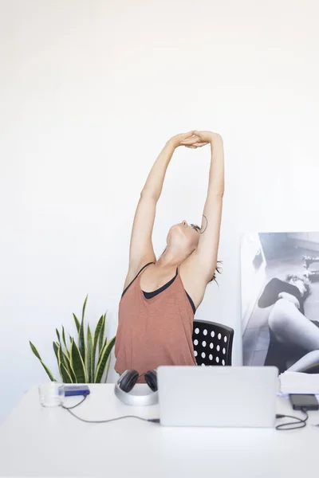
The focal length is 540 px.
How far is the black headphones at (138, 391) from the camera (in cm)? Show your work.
Opposite edges: (114, 388), (157, 388)
Real size ≈ 14.7 cm
Size in the image = 157 − 114 = 43 px
Depth = focal length × real size / size in the image = 540 × 14.7 / 43 = 184.6 cm
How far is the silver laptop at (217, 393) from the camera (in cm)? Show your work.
Opposite edges: (157, 391), (278, 391)
Real size ≈ 35.7 cm
Size in the image = 278 − 157 = 121 px
Depth = focal length × real size / size in the image = 540 × 35.7 / 121 = 159.3 cm
